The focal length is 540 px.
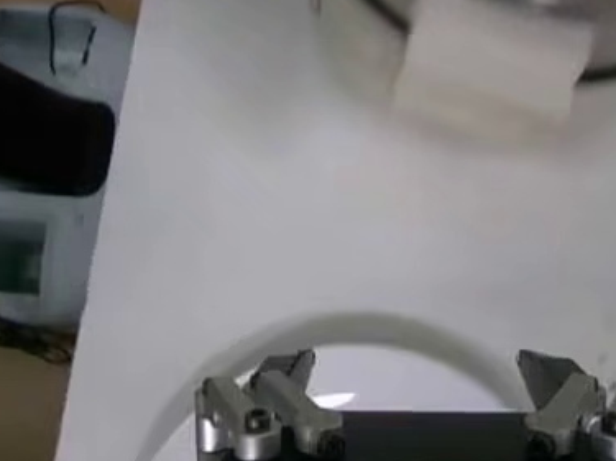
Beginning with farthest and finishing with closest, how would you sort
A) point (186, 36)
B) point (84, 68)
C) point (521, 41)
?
point (84, 68)
point (186, 36)
point (521, 41)

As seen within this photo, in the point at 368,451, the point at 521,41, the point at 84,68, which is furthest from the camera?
the point at 84,68

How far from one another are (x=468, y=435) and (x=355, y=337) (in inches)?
10.34

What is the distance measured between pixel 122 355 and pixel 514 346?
29.6 cm

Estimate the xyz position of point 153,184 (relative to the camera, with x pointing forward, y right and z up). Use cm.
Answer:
(44.4, -11.8, 3.6)

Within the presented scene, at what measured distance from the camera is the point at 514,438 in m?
0.147

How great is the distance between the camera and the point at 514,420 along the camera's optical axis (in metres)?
0.155

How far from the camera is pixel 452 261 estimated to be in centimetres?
41.6

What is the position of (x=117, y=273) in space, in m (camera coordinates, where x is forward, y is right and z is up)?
(0.432, -0.141, -0.032)

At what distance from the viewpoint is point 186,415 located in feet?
1.342

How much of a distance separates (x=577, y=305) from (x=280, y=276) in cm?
23.7

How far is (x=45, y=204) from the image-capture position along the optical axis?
96.5 centimetres

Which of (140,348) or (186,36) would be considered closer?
(140,348)

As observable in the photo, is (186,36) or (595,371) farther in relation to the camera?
(186,36)

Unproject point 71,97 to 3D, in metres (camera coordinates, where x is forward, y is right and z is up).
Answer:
(0.978, -0.393, 0.224)

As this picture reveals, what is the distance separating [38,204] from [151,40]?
1.959ft

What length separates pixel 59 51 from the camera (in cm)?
109.7

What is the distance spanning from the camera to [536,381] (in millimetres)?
190

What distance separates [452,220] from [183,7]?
0.287 meters

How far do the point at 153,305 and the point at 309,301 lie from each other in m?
0.117

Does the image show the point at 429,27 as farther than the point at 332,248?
No

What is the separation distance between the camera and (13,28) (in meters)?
1.091

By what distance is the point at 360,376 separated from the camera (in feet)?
1.270
